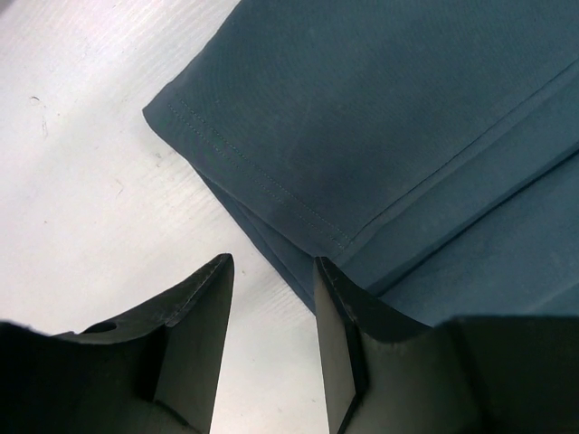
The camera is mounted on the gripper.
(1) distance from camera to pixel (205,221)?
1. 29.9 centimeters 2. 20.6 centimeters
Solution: 2
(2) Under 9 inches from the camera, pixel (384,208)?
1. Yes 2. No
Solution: 1
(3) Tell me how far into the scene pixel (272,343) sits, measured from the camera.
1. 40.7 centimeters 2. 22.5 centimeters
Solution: 2
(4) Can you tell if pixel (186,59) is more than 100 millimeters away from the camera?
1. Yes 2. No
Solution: 1
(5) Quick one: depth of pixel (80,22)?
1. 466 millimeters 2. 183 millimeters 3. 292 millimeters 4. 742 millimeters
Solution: 2
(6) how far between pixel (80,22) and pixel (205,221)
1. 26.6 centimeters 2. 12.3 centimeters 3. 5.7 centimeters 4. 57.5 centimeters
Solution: 2
